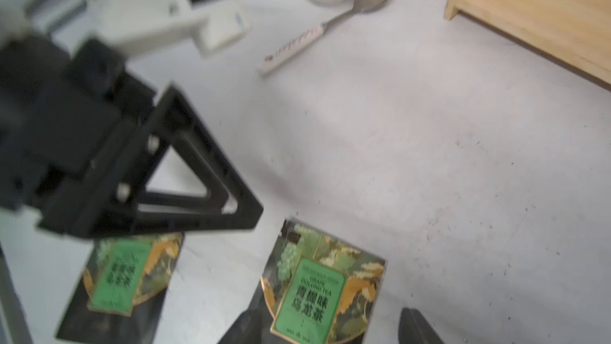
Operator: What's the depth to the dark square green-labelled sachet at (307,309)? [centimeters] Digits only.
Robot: 18.4
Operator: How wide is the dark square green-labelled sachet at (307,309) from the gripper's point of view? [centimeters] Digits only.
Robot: 3.7
